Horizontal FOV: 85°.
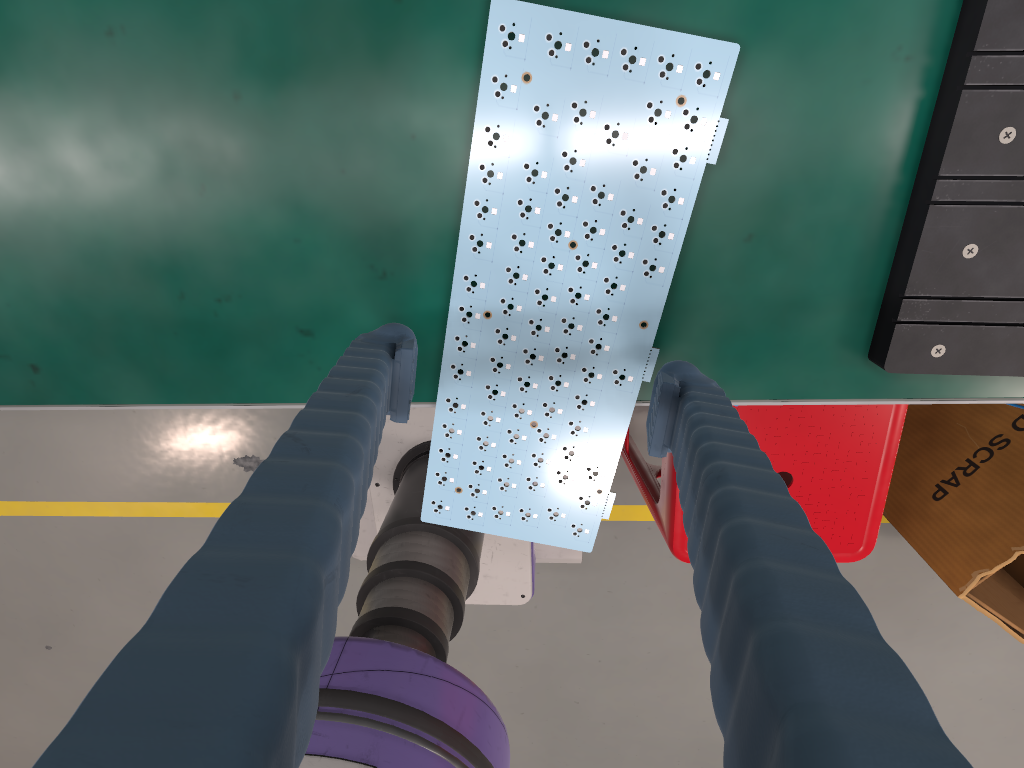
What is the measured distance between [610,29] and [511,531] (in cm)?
31.0

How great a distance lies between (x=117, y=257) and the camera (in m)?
0.340

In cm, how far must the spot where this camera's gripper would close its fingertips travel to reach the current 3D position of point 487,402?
6.2

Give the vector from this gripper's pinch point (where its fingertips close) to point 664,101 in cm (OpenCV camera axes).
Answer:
(6.7, -14.6, -1.8)

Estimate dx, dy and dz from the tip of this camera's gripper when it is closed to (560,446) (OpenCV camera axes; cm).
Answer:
(2.1, 4.0, 6.4)

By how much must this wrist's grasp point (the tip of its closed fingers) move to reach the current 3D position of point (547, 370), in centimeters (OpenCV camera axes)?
(1.1, -1.0, 4.4)

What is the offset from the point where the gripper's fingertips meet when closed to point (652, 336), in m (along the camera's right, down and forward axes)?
(0.073, -0.030, 0.031)

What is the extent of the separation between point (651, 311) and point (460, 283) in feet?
0.375

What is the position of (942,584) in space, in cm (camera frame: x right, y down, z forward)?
(100.8, 47.0, 129.9)

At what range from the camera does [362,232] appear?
0.324 m

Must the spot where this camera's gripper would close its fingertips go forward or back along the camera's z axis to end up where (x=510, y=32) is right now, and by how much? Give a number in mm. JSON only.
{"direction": "back", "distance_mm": 22}

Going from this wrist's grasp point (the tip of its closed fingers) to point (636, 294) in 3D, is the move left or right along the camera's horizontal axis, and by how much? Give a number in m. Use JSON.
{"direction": "right", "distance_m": 0.061}

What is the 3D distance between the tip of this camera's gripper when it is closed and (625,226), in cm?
10.4

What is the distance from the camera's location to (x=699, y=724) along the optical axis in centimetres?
153.2

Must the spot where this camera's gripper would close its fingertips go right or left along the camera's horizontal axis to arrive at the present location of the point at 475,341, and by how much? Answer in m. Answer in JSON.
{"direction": "left", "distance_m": 0.034}

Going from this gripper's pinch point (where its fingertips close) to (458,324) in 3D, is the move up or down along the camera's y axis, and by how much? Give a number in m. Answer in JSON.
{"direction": "up", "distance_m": 0.038}

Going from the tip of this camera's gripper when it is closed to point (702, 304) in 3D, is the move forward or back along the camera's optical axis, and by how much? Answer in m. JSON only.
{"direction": "forward", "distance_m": 0.025}

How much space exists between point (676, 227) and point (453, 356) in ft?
0.495

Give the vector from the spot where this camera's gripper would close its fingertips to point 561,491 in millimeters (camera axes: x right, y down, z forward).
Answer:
(23, 72, 78)

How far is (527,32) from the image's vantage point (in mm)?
277
